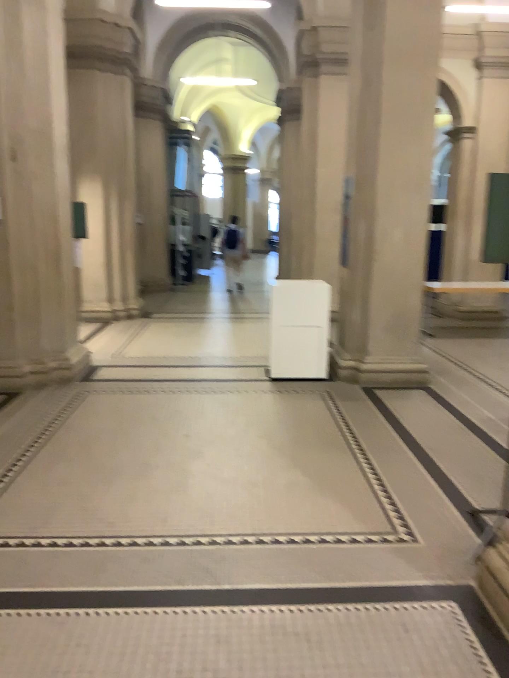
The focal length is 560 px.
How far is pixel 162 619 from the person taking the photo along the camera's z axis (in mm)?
2262

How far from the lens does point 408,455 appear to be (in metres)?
3.88

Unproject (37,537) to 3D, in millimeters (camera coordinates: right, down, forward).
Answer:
(-1078, 1028, 2814)

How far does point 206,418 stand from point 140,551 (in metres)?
1.91

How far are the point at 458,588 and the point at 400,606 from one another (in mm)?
302

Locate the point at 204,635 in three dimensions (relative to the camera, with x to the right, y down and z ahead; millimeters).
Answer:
(-190, 1171, 2172)

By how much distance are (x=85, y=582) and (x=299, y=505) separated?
4.01 feet

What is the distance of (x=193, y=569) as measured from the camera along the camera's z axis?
2584 mm

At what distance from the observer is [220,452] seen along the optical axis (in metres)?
3.89

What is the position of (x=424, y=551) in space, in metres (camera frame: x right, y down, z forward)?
(0.83, 1.07, 2.75)

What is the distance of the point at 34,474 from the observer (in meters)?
3.54

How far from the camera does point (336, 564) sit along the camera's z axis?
8.66 ft

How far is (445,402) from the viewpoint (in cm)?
495

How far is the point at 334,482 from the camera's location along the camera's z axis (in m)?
3.47

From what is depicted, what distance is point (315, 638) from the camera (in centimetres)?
217

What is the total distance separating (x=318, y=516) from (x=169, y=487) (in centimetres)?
91
